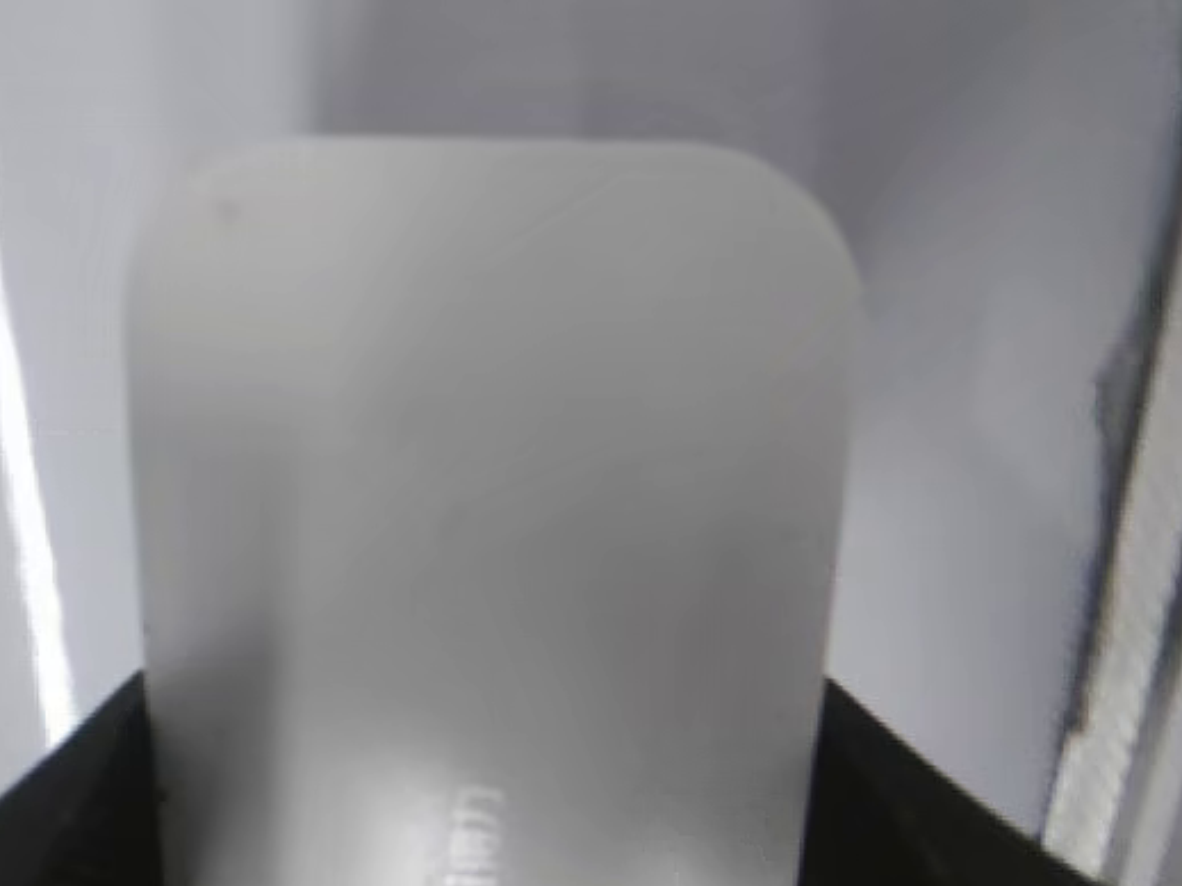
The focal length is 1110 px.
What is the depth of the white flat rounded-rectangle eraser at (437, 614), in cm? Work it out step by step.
Real size ~ 6.3 cm
Edge pixels: (144, 614), (827, 614)
Size in pixels = 827 - 144 = 683 px
Distance = focal length * real size / size in pixels = 1110 * 6.3 / 683 = 10.2 cm
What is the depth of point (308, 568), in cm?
10.2
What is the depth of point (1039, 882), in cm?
7.9
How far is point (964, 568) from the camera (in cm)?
18.4
